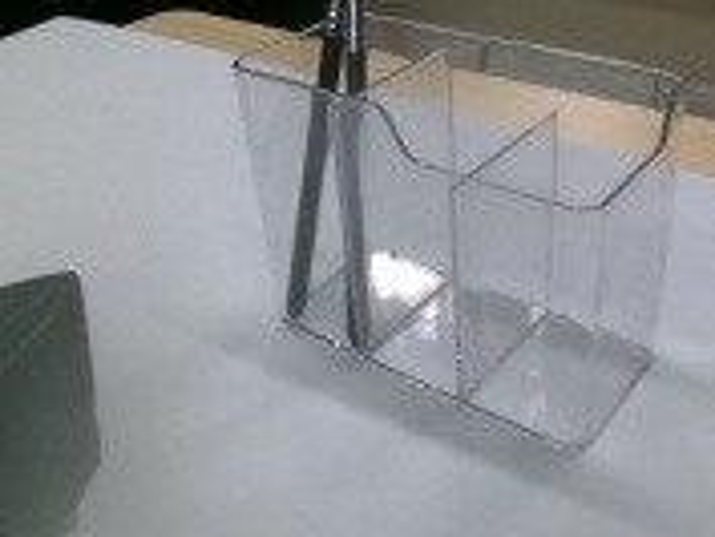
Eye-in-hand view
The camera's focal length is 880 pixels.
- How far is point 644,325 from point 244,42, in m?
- approximately 0.461 meters
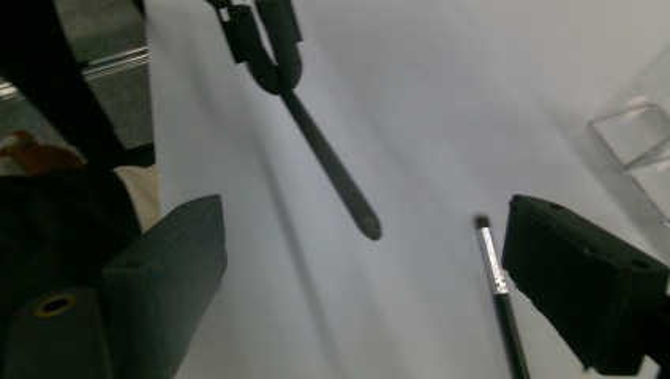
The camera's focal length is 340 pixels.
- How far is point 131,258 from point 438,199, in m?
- approximately 0.199 meters
